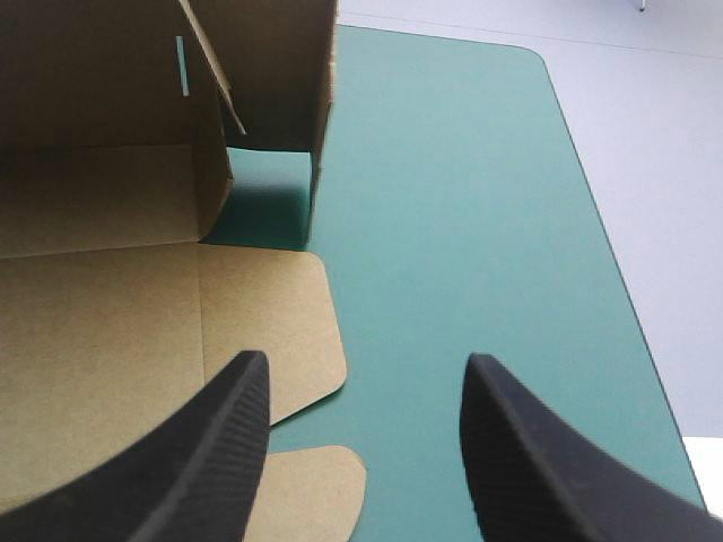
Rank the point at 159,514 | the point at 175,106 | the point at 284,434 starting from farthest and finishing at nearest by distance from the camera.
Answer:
1. the point at 175,106
2. the point at 284,434
3. the point at 159,514

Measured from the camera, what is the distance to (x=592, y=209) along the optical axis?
55.5cm

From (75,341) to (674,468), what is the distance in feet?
1.380

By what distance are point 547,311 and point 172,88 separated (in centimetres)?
34.8

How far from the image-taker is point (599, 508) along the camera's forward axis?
2.63 inches

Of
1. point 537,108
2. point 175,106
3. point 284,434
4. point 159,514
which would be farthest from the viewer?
point 537,108

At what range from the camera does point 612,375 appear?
432 millimetres

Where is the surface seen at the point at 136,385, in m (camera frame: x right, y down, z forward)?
(-0.147, 0.092, 0.368)

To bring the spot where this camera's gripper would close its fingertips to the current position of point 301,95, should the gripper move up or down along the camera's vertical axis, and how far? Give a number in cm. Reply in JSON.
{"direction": "up", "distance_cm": 14.9}

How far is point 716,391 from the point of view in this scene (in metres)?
1.163

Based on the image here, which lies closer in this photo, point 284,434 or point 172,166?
point 284,434

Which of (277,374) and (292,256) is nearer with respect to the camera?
(277,374)

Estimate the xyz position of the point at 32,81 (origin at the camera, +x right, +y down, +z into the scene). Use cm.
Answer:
(-23.5, -11.7, 40.4)

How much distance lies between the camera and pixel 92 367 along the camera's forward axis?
0.371 metres

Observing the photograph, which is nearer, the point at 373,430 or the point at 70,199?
the point at 373,430

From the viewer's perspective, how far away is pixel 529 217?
536 millimetres

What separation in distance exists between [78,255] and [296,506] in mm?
247

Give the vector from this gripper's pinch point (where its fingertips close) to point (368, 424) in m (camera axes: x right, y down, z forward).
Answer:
(0.004, 0.090, 0.257)

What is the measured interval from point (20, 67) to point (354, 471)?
35.6cm

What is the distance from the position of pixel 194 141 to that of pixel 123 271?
0.127 meters

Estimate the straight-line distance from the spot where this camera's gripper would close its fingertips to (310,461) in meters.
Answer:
0.260

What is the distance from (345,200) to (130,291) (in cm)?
20.2

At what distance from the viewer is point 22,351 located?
1.221 feet

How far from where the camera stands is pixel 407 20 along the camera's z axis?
2005 millimetres

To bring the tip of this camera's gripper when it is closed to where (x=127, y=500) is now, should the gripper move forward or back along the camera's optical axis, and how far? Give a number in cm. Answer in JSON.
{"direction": "back", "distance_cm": 5.6}

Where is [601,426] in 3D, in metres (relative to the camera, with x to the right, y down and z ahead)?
(0.172, 0.130, 0.403)

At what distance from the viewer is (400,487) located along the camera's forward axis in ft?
1.166
